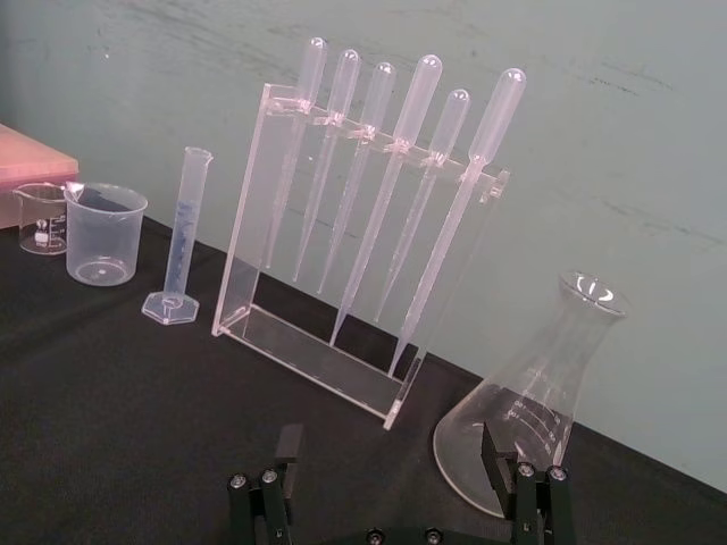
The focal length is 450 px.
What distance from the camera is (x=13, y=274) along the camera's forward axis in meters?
0.335

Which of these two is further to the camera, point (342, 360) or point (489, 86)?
point (489, 86)

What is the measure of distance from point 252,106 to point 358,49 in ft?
0.614

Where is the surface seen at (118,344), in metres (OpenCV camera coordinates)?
(-0.173, 0.045, 0.308)

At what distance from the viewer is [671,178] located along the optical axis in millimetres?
516

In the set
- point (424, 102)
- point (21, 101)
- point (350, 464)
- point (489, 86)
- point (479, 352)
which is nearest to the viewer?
point (424, 102)

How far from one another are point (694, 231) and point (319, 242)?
0.479m

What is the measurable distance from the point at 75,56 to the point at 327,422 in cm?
81.9

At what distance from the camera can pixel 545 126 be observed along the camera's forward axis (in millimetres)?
547

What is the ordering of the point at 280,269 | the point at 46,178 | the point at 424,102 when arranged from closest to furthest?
the point at 424,102 → the point at 46,178 → the point at 280,269

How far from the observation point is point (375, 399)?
336mm

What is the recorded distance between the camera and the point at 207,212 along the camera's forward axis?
0.776 meters

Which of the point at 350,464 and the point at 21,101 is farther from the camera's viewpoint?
the point at 21,101

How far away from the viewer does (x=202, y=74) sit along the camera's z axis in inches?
27.22

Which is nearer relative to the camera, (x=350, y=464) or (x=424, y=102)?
(x=424, y=102)

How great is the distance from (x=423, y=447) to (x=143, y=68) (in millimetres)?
740

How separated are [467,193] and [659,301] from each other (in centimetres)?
43.5

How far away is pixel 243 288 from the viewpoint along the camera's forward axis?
0.352 metres

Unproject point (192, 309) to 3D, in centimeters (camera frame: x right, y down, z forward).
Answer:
(-14.2, 2.4, 36.2)

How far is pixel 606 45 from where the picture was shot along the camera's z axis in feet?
1.653

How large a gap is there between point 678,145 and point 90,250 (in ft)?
1.979

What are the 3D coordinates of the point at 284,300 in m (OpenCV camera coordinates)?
(-0.077, 0.019, 0.416)

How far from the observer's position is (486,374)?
26.16 inches
